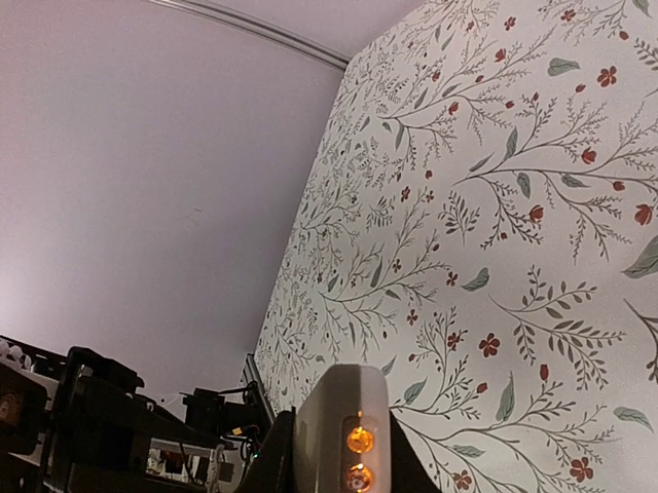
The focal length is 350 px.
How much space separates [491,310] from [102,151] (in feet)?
2.48

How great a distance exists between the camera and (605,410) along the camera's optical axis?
12.6cm

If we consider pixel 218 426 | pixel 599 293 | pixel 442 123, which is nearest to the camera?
pixel 599 293

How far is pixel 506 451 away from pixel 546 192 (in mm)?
168

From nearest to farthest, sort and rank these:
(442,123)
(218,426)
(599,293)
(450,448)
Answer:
(599,293) < (450,448) < (442,123) < (218,426)

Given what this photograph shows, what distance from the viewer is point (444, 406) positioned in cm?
23.1

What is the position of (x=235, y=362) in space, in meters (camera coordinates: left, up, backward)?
(0.224, -0.276, -0.783)

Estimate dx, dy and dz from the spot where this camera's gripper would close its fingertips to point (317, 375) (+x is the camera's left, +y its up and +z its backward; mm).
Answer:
(19, -116, -342)

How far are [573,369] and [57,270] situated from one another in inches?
34.08

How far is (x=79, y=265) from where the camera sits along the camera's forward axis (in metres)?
0.63

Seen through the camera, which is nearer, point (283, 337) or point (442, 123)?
point (442, 123)

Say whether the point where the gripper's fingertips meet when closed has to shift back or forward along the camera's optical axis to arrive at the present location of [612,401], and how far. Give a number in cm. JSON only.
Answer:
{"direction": "forward", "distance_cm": 3.1}

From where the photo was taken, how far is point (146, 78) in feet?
2.06

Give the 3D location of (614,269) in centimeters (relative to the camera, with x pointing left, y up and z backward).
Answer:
(-15.2, -1.3, -14.5)

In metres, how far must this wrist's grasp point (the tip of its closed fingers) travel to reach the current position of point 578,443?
0.14

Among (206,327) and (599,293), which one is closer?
(599,293)

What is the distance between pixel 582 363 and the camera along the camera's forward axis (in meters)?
0.15

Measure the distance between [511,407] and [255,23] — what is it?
0.83m

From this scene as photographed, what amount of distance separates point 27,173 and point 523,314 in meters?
0.89

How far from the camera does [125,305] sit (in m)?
0.68

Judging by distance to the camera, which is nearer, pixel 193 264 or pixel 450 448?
pixel 450 448

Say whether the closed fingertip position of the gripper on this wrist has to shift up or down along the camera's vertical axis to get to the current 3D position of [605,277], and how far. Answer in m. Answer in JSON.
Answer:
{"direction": "up", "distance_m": 0.035}

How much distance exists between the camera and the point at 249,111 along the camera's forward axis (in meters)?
0.72

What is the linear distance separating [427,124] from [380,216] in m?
0.12

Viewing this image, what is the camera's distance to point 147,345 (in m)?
0.70

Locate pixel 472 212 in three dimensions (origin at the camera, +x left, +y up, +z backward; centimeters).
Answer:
(-11.4, 2.7, -26.5)

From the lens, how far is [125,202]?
2.143ft
